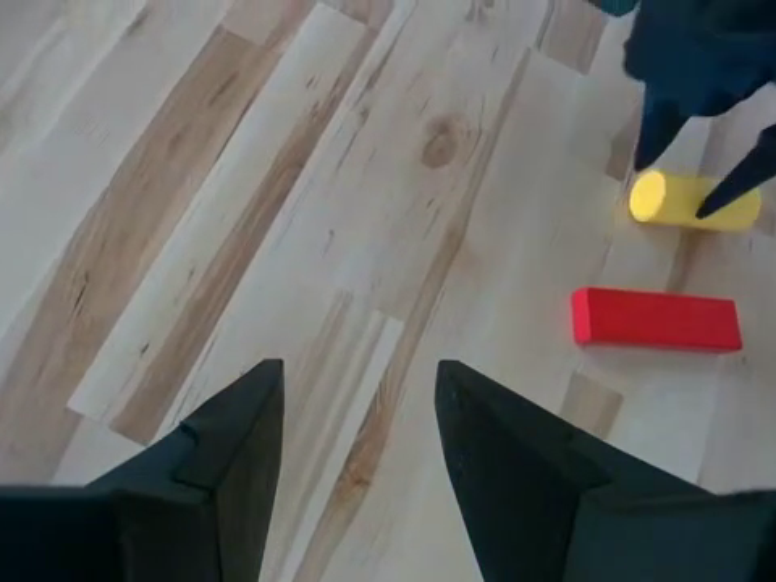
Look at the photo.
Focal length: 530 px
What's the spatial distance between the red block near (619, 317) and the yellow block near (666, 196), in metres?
0.076m
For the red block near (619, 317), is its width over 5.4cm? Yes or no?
no
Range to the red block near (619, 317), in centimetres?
28.1cm
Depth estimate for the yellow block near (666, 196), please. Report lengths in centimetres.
29.2cm
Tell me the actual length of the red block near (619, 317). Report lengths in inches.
3.6in
